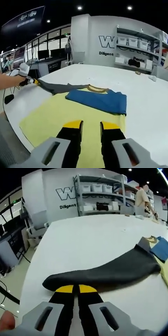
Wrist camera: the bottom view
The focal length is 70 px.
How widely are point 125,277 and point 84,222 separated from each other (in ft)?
1.728

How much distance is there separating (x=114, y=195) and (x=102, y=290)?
2.411 meters

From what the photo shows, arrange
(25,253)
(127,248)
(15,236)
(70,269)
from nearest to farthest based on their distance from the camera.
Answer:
(70,269) → (127,248) → (15,236) → (25,253)

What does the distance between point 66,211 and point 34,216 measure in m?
1.041

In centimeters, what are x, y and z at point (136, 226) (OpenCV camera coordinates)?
(42.0, -19.3, 45.2)

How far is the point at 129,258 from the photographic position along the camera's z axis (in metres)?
0.194

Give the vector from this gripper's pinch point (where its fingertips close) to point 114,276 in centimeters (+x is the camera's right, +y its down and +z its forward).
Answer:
(8.0, 0.1, 1.9)

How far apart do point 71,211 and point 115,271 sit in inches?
96.76

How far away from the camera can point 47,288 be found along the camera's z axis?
12.8 centimetres

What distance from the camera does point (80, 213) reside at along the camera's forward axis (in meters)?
2.141

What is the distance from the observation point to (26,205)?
49.36 inches

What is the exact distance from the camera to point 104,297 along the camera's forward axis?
0.401 ft

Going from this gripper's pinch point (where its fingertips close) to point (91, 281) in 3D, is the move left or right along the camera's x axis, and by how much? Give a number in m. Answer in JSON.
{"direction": "right", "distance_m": 0.028}

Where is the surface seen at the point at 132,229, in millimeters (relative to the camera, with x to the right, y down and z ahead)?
(326, -147, 402)

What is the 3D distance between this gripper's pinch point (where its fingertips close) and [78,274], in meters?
0.015

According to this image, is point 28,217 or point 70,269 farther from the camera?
point 28,217

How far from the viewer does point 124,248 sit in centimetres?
24.4

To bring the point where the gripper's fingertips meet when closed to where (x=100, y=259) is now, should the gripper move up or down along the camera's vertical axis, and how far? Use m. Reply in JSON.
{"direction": "up", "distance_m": 0.029}

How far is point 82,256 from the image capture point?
0.758 feet

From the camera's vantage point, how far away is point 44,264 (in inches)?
8.35

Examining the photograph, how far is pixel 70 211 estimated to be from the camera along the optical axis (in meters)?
2.137

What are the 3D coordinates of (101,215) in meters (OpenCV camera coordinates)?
(0.228, -0.465, 0.844)

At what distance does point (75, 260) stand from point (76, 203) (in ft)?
7.998

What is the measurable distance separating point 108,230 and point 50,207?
229.0cm

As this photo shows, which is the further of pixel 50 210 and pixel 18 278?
pixel 50 210

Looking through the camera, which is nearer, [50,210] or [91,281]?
[91,281]

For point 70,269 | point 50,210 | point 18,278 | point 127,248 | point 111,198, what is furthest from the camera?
point 111,198
